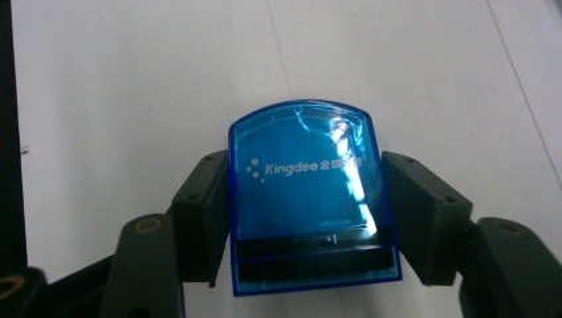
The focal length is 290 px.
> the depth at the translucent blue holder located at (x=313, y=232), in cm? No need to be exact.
8cm
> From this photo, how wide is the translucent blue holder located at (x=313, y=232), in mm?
43mm
